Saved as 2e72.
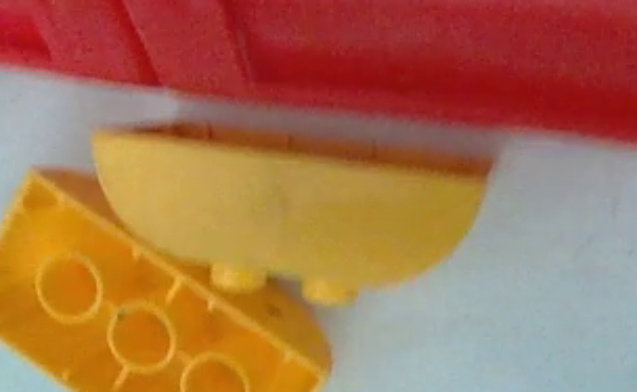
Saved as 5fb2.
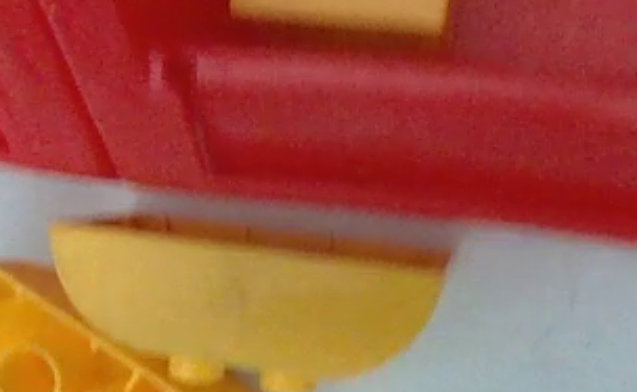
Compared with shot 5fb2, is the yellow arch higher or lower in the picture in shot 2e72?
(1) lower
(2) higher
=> 2
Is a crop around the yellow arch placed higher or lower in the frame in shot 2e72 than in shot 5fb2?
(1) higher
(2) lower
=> 1
